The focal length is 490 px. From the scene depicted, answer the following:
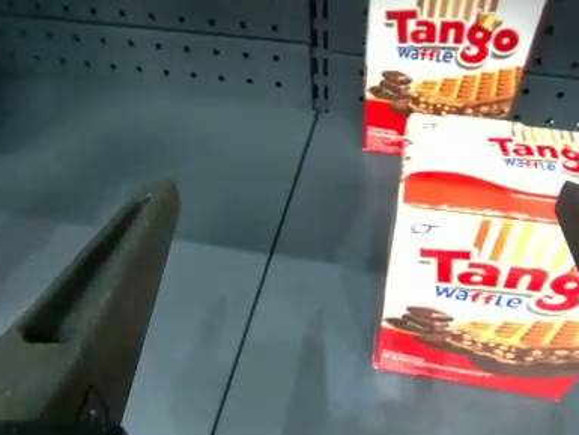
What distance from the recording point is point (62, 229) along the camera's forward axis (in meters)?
0.357

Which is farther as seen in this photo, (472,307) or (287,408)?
(287,408)

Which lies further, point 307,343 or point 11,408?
point 307,343

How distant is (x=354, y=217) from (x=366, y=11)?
144 mm

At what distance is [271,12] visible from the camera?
0.356 metres

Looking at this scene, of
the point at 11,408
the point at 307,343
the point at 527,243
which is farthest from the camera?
the point at 307,343

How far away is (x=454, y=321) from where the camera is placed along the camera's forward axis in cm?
19.9

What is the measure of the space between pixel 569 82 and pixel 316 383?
28.3 centimetres

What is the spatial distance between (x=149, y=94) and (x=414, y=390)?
32.0cm

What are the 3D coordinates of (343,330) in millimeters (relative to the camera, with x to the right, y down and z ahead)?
(32, 66, 289)

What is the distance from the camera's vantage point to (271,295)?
0.307 meters

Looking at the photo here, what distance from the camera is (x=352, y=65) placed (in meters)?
0.367

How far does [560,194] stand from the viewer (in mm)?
111

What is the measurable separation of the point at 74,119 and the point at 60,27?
0.074 metres

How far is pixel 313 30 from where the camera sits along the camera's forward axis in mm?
359

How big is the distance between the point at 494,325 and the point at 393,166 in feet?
0.572

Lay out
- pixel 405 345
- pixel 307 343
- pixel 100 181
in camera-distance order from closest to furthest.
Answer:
pixel 405 345 < pixel 307 343 < pixel 100 181

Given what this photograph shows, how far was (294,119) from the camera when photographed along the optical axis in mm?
396

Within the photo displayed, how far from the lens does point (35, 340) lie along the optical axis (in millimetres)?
78

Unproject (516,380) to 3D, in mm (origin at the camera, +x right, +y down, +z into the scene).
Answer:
(114, 82, 238)

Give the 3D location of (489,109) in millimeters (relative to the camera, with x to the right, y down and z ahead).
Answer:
(132, -71, 312)

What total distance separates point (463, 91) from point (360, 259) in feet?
0.416
